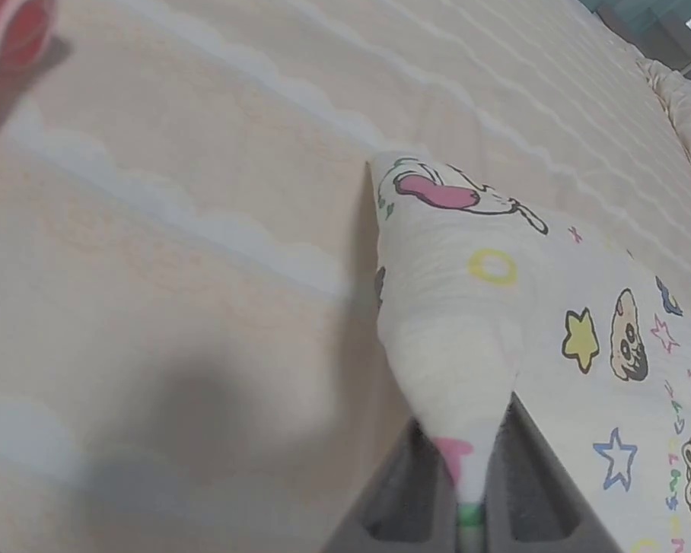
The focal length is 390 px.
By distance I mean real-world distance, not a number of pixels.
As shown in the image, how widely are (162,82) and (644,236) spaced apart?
1.320ft

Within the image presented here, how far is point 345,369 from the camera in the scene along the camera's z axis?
134 mm

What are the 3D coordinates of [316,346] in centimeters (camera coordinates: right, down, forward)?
(-1.0, 2.3, 13.3)

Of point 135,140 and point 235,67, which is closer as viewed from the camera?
point 135,140

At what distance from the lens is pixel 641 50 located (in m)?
1.155

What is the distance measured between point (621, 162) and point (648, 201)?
0.058 metres

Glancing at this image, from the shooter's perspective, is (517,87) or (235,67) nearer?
(235,67)

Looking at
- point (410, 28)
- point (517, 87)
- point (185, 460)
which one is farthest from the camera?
point (517, 87)

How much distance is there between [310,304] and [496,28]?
1.206 feet

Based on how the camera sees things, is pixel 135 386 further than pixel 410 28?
No

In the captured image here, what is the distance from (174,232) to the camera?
125 mm

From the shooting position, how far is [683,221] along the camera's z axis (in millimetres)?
414

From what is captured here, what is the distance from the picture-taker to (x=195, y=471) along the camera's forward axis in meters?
0.104

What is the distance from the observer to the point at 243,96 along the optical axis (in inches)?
6.12

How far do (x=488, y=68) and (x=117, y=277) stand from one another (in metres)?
0.301

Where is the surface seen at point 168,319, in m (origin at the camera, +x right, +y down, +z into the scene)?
(-0.051, 0.013, 0.116)

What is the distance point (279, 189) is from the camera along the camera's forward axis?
5.84 inches

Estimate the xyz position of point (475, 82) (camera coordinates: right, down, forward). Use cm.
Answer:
(9.1, -14.3, 25.6)

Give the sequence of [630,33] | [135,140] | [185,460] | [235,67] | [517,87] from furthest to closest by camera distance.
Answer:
[630,33] → [517,87] → [235,67] → [135,140] → [185,460]

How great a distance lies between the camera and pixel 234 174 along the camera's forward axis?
142mm

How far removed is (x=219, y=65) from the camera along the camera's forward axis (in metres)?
0.154

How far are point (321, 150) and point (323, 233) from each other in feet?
0.131

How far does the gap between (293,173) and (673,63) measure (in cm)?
176.1
